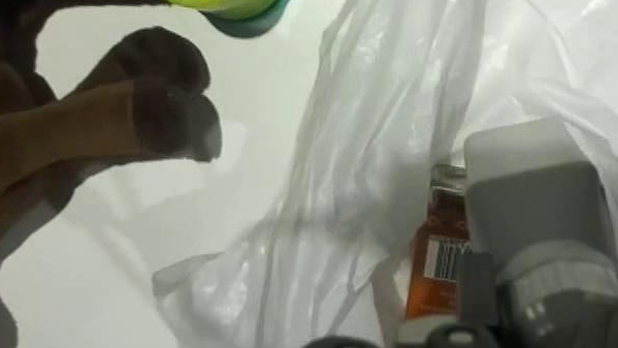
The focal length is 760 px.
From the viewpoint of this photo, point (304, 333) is 11.6 in away.
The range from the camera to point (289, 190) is 12.2 in.
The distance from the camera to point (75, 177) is 14.4 in.
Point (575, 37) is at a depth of 11.4 in.
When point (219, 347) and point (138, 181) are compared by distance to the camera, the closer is point (219, 347).
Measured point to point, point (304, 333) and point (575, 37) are 6.2 in apart.
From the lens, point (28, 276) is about 15.2 in away.
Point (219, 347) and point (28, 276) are 5.0 in apart.
